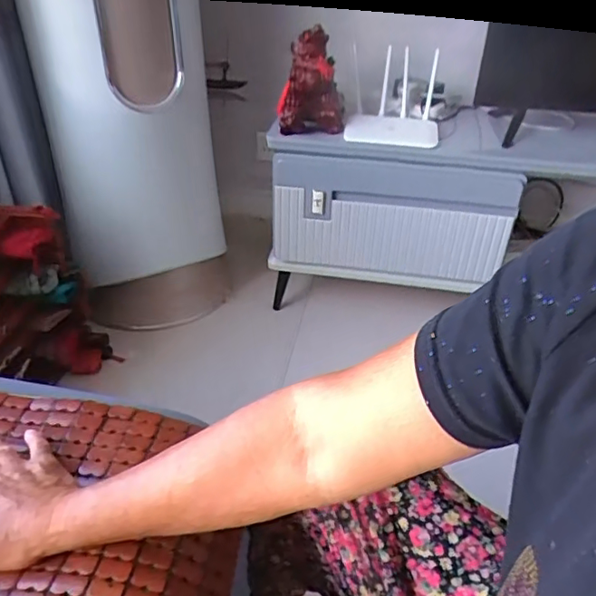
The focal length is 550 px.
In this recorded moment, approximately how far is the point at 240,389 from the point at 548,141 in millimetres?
983

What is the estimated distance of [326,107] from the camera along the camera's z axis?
1.129 metres

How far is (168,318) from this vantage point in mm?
1411

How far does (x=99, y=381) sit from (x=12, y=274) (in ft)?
1.146

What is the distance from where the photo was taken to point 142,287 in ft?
4.382

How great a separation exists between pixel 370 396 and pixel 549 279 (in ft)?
0.418

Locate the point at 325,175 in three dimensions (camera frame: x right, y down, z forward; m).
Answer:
(0.060, -0.266, 1.189)

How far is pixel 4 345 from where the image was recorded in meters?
1.103

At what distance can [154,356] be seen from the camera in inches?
55.32

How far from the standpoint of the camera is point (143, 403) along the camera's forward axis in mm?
1417

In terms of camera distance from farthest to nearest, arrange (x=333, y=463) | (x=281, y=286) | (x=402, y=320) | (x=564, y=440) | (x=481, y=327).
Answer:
(x=402, y=320), (x=281, y=286), (x=333, y=463), (x=481, y=327), (x=564, y=440)

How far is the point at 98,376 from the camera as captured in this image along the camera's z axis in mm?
1316

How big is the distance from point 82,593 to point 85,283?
37.76 inches

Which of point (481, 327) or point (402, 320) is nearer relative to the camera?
point (481, 327)

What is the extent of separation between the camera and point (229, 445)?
0.387m

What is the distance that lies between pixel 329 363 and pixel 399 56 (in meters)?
0.832

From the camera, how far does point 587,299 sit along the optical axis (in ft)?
0.873

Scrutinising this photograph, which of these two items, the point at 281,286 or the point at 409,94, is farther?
the point at 281,286

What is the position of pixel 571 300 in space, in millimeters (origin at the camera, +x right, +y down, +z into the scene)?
(135, 1, 270)

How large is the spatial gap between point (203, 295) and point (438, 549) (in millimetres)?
1079

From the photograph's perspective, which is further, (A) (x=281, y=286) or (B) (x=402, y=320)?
(B) (x=402, y=320)

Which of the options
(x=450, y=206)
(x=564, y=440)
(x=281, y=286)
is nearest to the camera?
(x=564, y=440)

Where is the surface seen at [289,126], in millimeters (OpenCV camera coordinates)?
(-18, -357, 1141)
